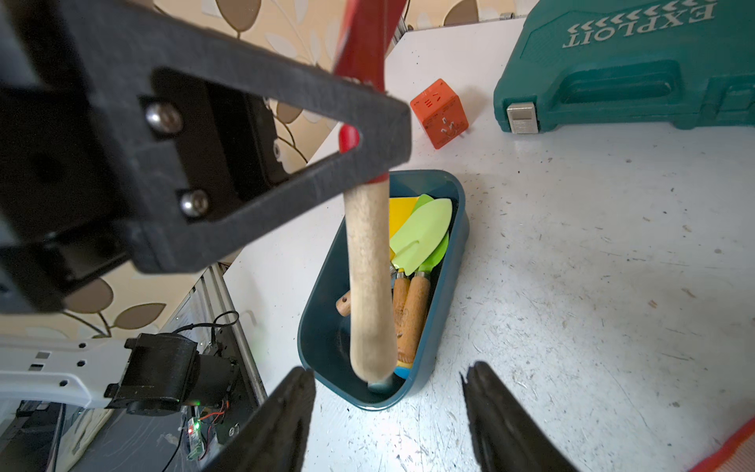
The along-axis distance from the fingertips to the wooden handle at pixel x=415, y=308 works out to 0.153 m.
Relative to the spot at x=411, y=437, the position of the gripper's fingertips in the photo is higher.
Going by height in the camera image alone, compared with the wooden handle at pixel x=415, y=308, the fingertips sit lower.
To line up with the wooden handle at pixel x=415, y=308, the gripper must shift right.
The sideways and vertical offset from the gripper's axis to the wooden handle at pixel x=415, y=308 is 0.032 m to the right and 0.105 m down.
